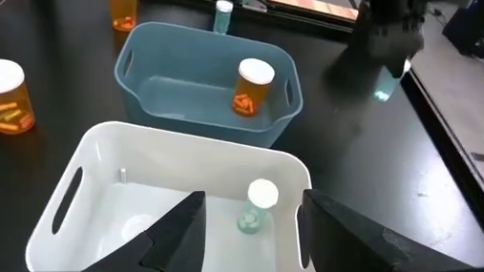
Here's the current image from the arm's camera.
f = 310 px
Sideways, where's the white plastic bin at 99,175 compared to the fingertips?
left 132mm
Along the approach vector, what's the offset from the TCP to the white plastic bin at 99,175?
roughly 162mm
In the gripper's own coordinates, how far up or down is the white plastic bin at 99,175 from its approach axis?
down 64mm
